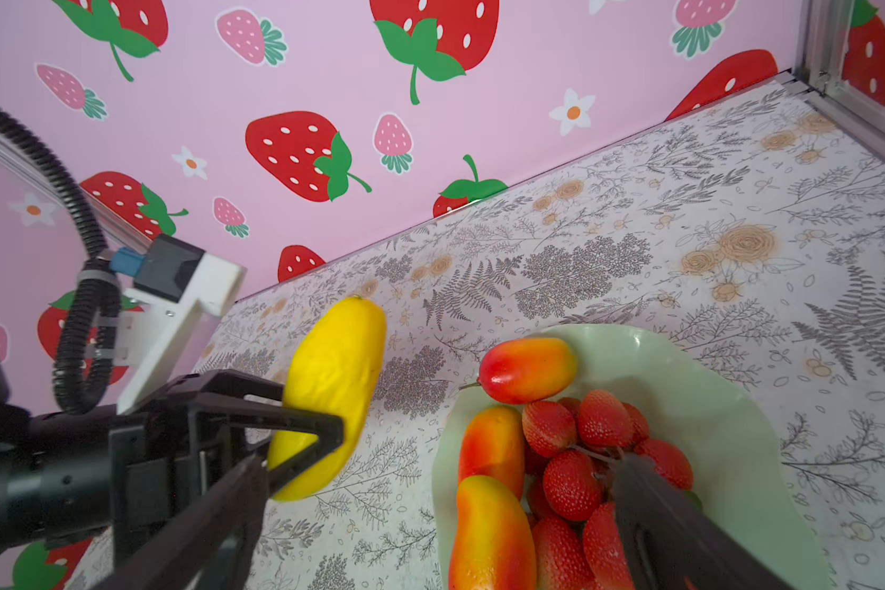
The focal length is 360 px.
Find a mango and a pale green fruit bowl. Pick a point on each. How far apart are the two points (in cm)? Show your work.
Mango: at (494, 573), depth ≈ 19.6 cm
Pale green fruit bowl: at (702, 414), depth ≈ 23.4 cm
Offset across the image ≈ 15.8 cm
Depth offset = 23.4 − 19.6 = 3.8 cm
Distance = √(offset across the image² + depth offset²) = √(15.8² + 3.8²) = 16.3 cm
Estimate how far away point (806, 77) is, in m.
0.439
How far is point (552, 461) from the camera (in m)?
0.245
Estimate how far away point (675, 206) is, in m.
0.402
